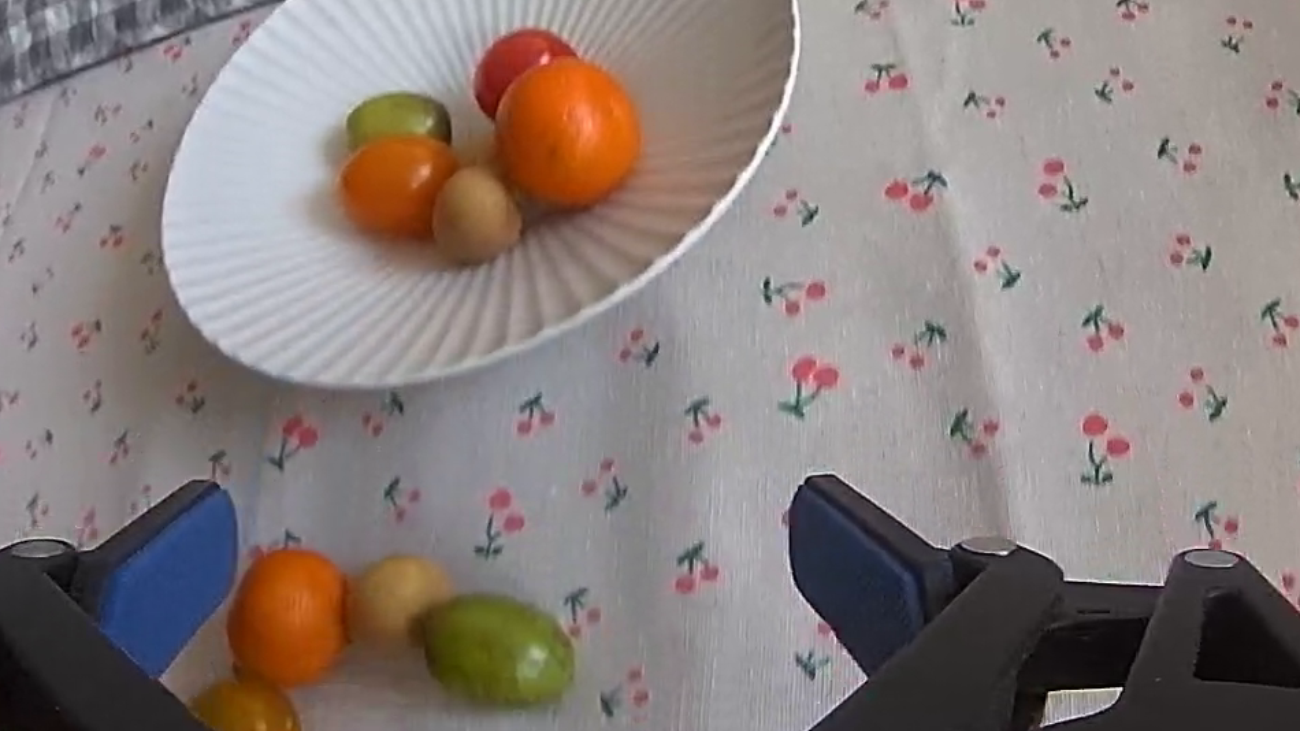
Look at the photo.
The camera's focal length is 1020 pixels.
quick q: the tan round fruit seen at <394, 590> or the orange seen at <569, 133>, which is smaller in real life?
the tan round fruit

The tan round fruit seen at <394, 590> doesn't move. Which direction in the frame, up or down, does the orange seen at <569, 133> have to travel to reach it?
down

